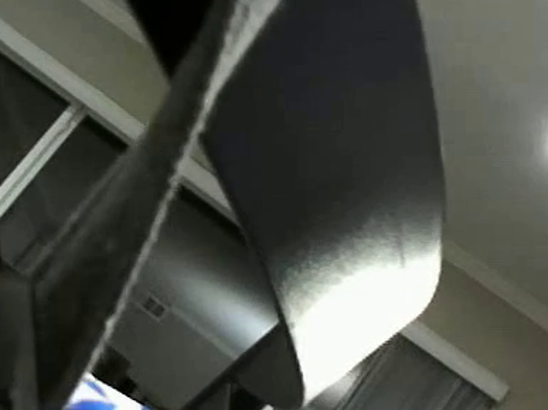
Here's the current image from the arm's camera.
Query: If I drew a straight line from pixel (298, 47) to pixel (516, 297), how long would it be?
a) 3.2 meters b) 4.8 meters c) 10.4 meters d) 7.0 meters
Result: b
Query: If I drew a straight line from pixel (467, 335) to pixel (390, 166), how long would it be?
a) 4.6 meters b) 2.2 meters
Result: a
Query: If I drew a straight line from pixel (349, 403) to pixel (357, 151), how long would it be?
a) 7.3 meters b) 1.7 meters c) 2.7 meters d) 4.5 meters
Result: d
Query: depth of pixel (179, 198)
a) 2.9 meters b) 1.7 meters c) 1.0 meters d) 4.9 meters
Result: d
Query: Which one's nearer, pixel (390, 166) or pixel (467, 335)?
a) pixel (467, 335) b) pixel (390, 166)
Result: b
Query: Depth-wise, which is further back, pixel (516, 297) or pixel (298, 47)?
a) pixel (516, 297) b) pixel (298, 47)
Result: a
